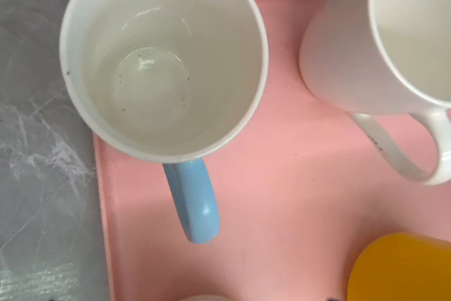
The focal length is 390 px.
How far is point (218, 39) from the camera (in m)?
0.20
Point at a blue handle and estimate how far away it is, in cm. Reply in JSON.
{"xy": [190, 183], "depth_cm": 15.7}
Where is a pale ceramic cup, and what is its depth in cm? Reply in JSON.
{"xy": [428, 38], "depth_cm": 23.5}
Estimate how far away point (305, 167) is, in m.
0.27
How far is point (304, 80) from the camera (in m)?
0.27
